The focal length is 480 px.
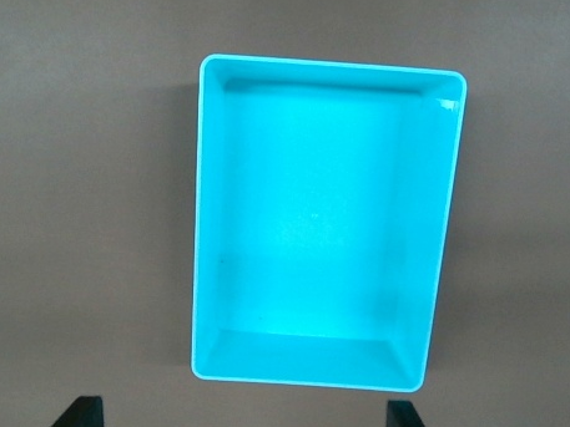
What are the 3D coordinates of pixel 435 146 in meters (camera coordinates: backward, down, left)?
(-0.478, -0.066, -0.148)

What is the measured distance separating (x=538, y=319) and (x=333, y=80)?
37.1 cm

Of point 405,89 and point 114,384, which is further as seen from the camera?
point 114,384

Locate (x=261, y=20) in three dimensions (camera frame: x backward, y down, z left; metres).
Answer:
(-0.515, -0.203, 0.025)

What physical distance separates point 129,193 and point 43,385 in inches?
10.72

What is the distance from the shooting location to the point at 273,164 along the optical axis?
0.54 meters

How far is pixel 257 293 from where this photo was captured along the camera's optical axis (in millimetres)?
565

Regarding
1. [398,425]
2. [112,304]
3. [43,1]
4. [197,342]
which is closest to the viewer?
[398,425]

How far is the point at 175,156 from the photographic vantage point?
0.54 metres

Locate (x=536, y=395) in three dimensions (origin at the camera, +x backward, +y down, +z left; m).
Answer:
(-0.585, 0.225, -0.312)

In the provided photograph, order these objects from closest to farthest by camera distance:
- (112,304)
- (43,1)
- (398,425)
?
(398,425) < (43,1) < (112,304)

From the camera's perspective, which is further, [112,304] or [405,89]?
[112,304]

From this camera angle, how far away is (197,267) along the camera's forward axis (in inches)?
18.18

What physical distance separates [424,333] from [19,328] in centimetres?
47.3

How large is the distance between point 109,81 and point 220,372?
334mm

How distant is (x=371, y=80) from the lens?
0.47 meters

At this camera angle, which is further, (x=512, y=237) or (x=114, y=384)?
(x=114, y=384)

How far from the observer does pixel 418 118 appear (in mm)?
521

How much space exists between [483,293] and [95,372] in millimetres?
480

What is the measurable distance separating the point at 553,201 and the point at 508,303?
12.8cm

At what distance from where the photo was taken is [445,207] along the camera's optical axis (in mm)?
444

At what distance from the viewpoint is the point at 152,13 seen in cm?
51.4

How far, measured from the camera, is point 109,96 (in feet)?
1.74
